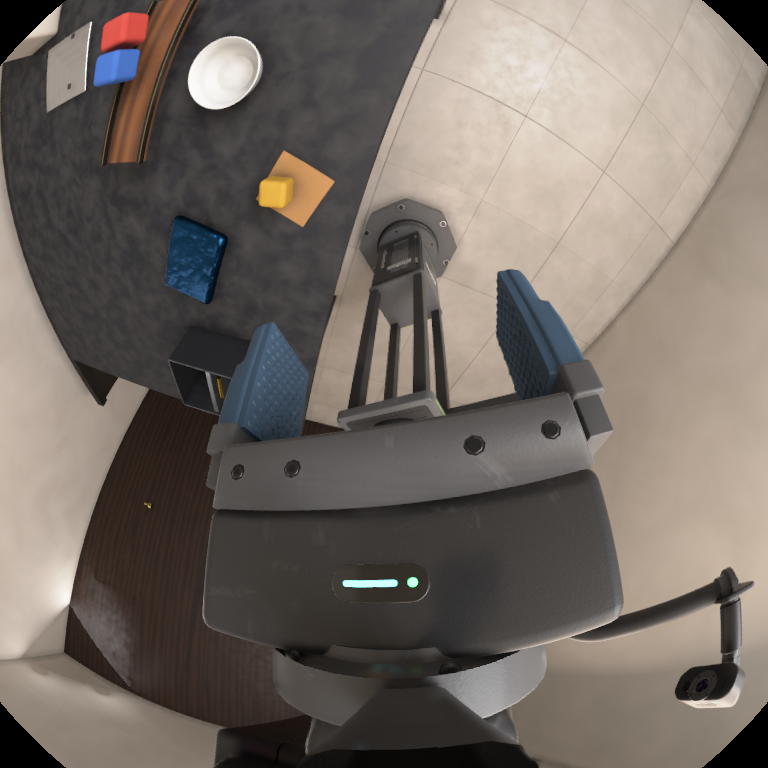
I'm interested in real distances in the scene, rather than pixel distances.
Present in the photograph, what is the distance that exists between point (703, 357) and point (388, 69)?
4.732 ft

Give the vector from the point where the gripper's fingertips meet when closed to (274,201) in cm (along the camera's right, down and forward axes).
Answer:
(-16.7, -24.9, 24.4)

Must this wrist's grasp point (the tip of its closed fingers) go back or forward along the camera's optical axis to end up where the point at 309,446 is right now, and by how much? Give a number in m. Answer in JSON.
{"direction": "back", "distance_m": 0.057}

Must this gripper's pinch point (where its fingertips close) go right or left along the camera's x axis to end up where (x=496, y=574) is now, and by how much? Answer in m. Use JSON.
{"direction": "right", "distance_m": 0.018}

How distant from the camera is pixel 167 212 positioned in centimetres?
40.8

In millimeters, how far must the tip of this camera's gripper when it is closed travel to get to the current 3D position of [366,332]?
592

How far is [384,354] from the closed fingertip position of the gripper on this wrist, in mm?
1555

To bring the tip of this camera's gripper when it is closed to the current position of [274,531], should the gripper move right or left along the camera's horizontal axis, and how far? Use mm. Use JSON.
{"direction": "left", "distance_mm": 28}

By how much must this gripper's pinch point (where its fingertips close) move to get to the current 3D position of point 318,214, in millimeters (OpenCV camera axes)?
(-111, -255, 306)

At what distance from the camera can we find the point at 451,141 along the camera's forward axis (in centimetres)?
81.5

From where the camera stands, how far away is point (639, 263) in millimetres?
1023

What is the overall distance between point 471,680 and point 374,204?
1.262 meters

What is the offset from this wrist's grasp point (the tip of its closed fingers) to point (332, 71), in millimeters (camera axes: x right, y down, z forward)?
(-74, -408, 121)

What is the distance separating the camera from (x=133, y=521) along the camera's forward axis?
4.362 ft

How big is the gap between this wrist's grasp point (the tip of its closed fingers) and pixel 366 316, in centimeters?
64.9

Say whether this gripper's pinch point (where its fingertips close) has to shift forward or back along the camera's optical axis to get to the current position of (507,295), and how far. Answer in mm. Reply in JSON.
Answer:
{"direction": "back", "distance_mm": 29}

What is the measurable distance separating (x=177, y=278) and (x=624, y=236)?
1662 mm

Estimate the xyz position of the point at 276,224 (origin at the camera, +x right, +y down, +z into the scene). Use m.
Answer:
(-0.186, -0.277, 0.448)

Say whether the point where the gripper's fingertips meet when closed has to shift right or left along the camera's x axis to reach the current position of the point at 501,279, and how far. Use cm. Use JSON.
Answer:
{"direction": "right", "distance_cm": 4.2}

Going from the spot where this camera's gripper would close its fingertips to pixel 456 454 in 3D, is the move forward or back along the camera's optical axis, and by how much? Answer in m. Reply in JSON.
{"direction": "back", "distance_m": 0.067}
